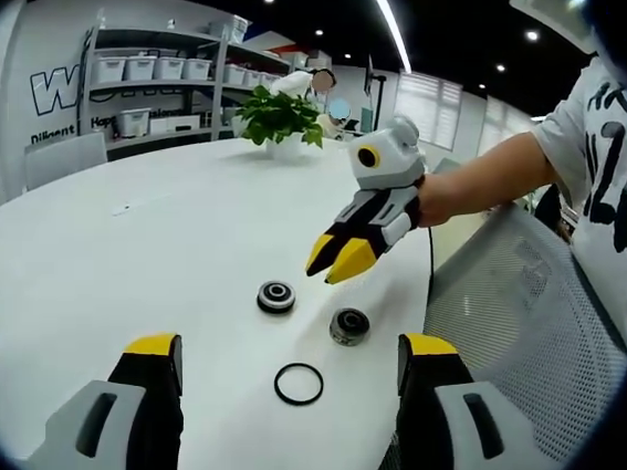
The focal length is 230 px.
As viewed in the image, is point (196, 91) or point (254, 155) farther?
point (196, 91)

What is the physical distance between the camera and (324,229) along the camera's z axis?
17.57 inches

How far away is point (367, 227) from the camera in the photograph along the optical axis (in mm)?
218

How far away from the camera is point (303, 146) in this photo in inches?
52.09

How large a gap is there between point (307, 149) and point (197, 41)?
200.4cm

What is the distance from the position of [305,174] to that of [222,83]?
2.190m

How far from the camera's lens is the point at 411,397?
0.070 metres

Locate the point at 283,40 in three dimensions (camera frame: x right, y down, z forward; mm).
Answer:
(-461, -3427, 3047)

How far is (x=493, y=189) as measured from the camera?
0.251 m

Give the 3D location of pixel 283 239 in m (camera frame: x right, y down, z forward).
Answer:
(-0.050, 0.007, 0.391)

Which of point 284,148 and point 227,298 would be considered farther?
point 284,148

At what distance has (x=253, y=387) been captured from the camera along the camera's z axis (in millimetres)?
169

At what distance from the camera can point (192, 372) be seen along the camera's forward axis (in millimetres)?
165

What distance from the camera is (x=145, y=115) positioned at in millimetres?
1594

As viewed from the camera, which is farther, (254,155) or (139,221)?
(254,155)

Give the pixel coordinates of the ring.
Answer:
(300, 384)

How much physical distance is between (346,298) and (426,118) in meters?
5.458

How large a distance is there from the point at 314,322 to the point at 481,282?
236mm
